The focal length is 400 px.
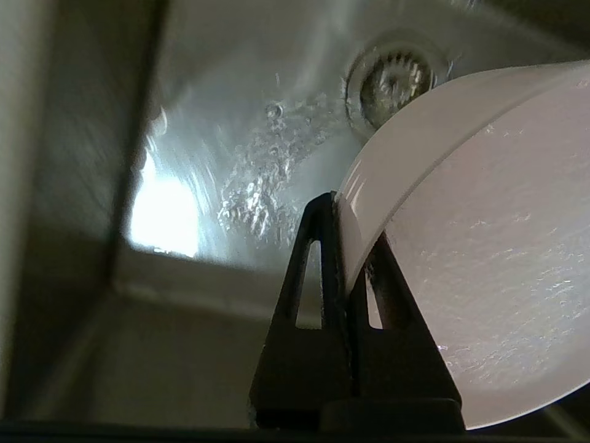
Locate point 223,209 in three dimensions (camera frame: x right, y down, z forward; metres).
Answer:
(-0.075, -0.013, 0.421)

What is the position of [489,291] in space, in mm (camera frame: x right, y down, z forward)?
(83, 30, 170)

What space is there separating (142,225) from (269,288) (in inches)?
5.97

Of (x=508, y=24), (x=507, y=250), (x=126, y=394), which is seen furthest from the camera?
(x=508, y=24)

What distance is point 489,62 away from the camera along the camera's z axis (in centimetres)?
42.8

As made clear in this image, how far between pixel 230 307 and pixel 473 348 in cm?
31.0

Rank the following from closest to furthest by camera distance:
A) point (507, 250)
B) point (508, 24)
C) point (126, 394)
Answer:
point (507, 250) < point (126, 394) < point (508, 24)

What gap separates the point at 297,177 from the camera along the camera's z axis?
0.429 meters

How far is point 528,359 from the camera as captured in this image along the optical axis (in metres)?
0.172

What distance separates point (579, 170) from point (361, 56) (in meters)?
0.304

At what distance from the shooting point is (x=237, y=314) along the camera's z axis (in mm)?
441

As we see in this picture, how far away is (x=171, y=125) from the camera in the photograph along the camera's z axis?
15.45 inches

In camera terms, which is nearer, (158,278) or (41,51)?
(41,51)

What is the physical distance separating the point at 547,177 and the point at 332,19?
1.021 ft

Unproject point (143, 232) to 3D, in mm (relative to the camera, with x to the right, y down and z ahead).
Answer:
(-156, 12, 410)

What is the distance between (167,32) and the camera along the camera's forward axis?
0.371m

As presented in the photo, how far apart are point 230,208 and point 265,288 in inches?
3.92

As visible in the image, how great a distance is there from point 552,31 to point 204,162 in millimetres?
397

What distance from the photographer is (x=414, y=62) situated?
1.376ft

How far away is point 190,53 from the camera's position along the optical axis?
379mm

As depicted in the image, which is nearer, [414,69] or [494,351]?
[494,351]

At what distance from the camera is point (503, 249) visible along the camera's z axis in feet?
0.543

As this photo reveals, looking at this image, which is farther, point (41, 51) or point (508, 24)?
point (508, 24)
